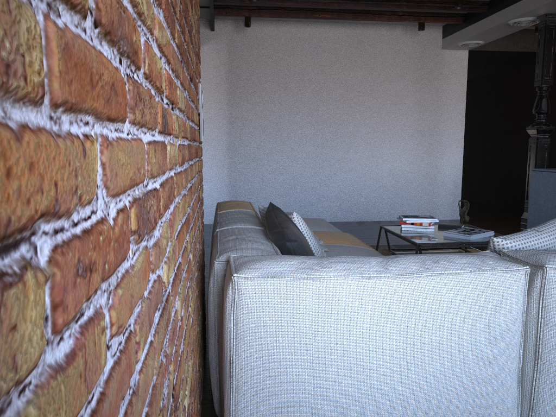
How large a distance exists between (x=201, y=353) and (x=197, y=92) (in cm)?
110

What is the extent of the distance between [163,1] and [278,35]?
19.6 feet

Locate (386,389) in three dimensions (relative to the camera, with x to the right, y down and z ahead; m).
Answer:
(0.35, 0.57, 1.56)

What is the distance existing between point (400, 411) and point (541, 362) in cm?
54

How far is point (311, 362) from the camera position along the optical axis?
5.01 ft

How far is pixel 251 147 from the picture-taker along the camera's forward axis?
6.61 m

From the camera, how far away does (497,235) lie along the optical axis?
352cm

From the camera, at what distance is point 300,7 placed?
229 inches

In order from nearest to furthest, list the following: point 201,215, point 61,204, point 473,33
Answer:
point 61,204, point 201,215, point 473,33

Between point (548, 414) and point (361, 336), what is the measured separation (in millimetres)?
764

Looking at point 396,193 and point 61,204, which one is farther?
point 396,193

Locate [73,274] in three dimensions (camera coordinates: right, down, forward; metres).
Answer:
(-0.13, 0.04, 0.29)

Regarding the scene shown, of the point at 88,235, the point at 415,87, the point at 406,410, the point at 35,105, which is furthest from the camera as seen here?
the point at 415,87

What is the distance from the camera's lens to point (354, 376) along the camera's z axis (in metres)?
1.54

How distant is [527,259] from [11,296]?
1.84 metres

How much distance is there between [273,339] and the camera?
4.98 feet

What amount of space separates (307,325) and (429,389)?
46cm

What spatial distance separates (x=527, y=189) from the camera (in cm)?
521

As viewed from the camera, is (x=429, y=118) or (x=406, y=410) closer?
(x=406, y=410)

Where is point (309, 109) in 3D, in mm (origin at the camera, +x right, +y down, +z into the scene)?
(438, -1402, 6640)

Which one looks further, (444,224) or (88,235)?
(444,224)

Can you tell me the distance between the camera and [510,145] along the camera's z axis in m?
8.37

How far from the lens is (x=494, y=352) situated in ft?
5.31
